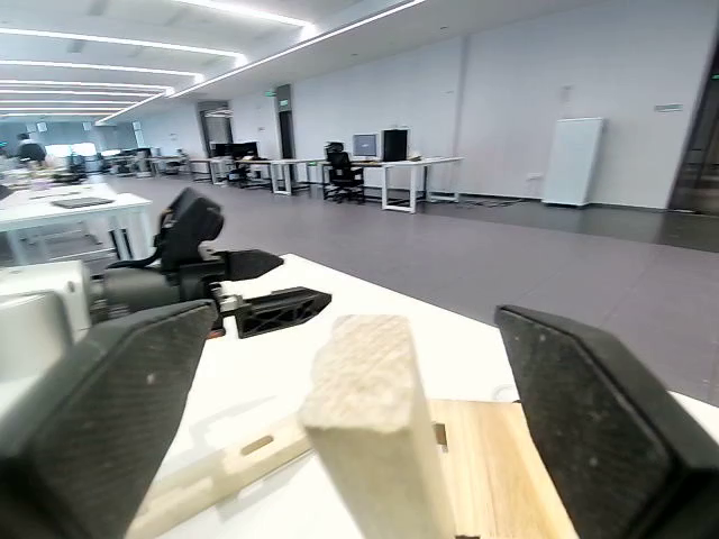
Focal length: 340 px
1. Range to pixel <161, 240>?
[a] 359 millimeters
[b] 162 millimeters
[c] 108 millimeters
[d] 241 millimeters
[d] 241 millimeters
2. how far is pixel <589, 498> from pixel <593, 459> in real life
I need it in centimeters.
0.8 centimeters
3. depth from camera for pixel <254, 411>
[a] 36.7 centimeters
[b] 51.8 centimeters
[a] 36.7 centimeters
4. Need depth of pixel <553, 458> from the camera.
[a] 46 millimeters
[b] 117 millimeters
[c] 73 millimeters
[c] 73 millimeters
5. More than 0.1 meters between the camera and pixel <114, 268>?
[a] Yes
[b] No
[a] Yes
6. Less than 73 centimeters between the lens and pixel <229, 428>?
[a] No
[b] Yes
[b] Yes
